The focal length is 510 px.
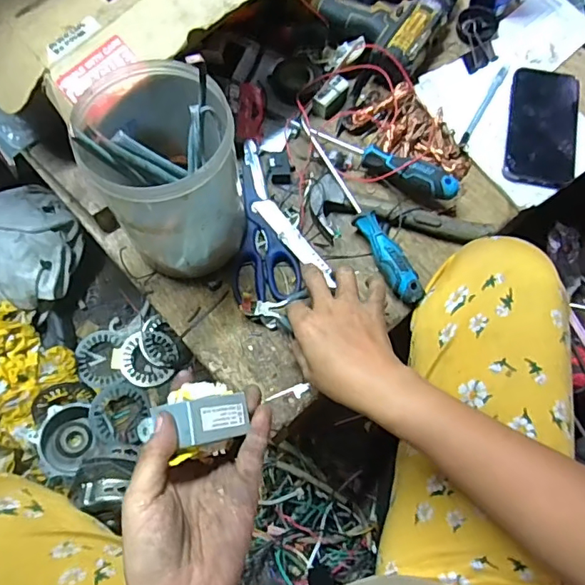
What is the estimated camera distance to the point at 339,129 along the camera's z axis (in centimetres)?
63.9

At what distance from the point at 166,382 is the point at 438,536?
0.52 m

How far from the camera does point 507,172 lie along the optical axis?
60.4 cm

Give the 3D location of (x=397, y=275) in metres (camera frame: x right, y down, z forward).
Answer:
(0.110, -0.018, 0.540)

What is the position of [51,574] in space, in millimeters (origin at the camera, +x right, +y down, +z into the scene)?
(-200, 234, 426)

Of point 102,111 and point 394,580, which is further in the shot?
point 102,111

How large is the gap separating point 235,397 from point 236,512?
73 millimetres

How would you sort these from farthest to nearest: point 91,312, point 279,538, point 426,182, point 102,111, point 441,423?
point 91,312 → point 279,538 → point 426,182 → point 102,111 → point 441,423

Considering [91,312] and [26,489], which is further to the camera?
[91,312]

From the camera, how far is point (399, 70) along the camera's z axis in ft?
2.04

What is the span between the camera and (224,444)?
13.52 inches

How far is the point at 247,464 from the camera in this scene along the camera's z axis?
339 mm

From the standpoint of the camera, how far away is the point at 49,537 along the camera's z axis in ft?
1.46

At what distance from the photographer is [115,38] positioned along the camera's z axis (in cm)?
49.0

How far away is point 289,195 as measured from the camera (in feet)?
1.99

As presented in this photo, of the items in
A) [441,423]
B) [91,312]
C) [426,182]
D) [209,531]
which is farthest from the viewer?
[91,312]

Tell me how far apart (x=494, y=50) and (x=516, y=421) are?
492 mm

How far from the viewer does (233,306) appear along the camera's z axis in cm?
55.8

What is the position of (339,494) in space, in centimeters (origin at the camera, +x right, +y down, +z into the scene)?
(6.9, 29.9, 76.3)

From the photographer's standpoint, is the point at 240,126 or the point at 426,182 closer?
the point at 426,182

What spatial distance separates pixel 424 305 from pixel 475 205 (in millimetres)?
158

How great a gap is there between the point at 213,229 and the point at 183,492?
0.26 metres

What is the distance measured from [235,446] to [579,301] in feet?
2.23
